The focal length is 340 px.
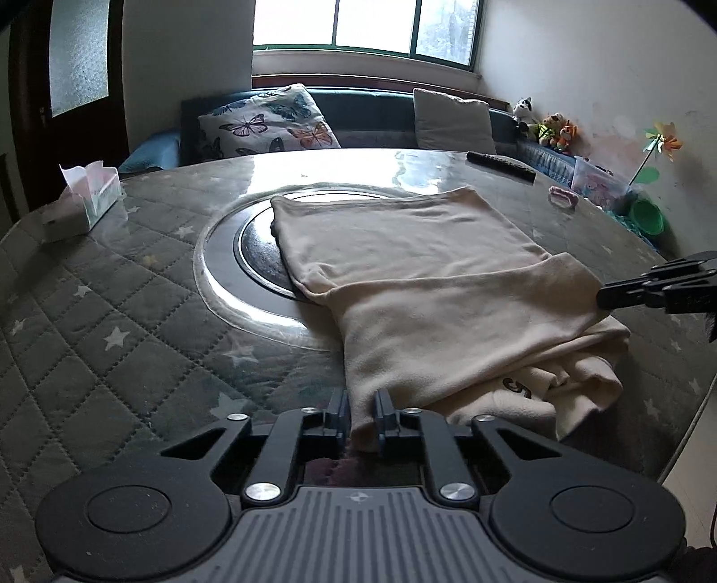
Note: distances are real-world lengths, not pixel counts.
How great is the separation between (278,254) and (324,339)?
12.4 centimetres

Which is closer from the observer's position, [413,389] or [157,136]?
[413,389]

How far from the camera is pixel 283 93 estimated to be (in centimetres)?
141.1

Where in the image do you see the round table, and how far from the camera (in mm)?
[134,292], 246 mm

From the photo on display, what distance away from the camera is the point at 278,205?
35.7 cm

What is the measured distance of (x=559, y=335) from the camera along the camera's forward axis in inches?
8.55

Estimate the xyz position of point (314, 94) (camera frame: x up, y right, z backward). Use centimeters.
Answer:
(123.9, -26.2, -156.3)

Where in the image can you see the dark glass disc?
(257, 250)

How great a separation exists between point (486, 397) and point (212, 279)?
0.236 metres

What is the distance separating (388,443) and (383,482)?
0.222ft

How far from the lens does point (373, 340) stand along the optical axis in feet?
0.665

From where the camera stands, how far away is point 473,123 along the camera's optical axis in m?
1.834

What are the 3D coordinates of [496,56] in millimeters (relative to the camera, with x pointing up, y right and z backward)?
(2322, 1212, -2123)

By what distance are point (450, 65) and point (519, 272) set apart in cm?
317.4

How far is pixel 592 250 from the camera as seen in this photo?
1.304 feet

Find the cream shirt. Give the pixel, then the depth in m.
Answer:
(403, 250), 0.327 m

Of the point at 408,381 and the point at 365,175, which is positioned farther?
the point at 365,175

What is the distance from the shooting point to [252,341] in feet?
0.724

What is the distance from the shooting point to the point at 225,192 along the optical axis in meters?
0.412

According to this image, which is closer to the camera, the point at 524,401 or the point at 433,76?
the point at 524,401
